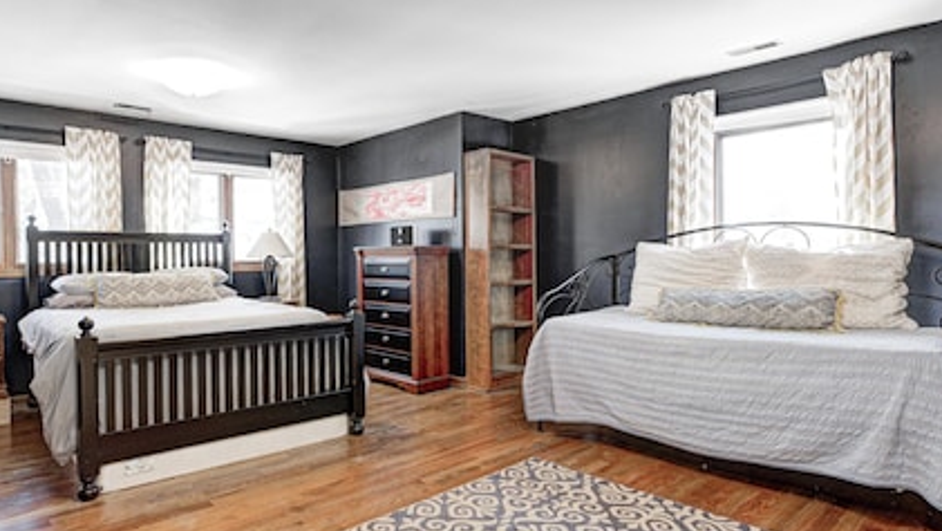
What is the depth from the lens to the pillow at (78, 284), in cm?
426.6
